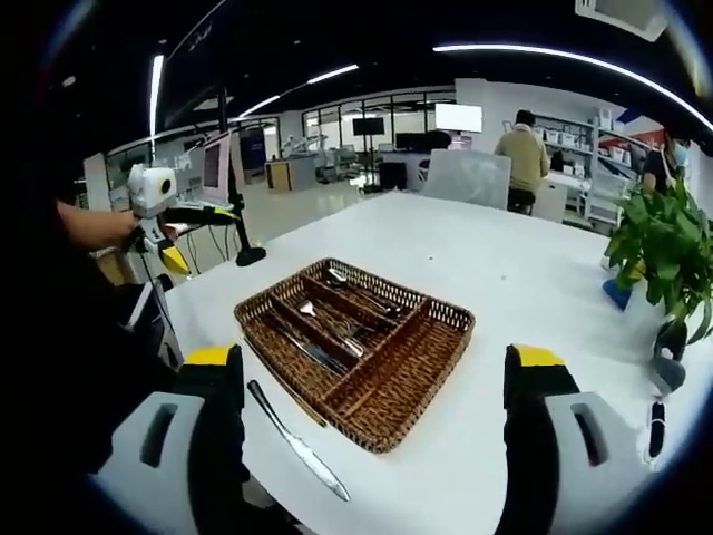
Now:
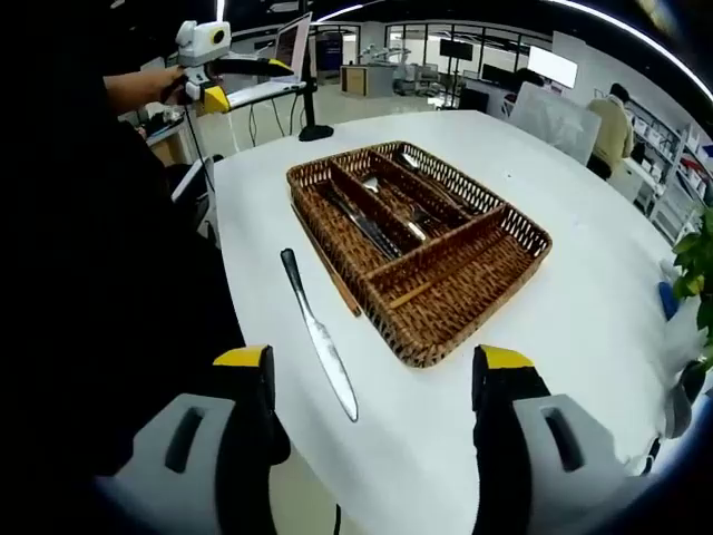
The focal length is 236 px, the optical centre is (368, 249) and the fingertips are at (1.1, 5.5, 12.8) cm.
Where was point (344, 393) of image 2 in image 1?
[333, 483]
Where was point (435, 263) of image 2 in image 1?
[376, 369]
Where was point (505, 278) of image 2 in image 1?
[439, 362]
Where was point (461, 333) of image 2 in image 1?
[408, 419]
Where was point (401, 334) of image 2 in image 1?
[359, 435]
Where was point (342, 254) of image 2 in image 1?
[298, 384]
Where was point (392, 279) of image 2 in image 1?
[344, 392]
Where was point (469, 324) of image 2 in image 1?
[415, 409]
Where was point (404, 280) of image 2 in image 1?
[354, 390]
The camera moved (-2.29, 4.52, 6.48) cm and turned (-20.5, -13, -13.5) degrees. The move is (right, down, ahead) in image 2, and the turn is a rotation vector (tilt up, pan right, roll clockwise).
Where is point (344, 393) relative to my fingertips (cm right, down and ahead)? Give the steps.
Match in image 1: (333, 483)
Lens distortion: too large to triangulate
Estimated depth: about 18.1 cm
Right of the camera: about -2.1 cm
Down from the camera: about 12.8 cm
Offset = (right, down, depth) - fingertips = (-2.1, 12.8, 18.1) - (1.1, 5.5, 12.8) = (-3.2, 7.3, 5.3) cm
Is that point where the fingertips would close? no
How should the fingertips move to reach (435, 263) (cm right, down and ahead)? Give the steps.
Match in image 1: (376, 369)
Lens distortion: too large to triangulate
Estimated depth: about 27.8 cm
Right of the camera: about 8.1 cm
Down from the camera: about 1.7 cm
Offset = (right, down, depth) - fingertips = (8.1, 1.7, 27.8) - (1.1, 5.5, 12.8) = (7.0, -3.8, 15.0) cm
Is that point where the fingertips would close? no
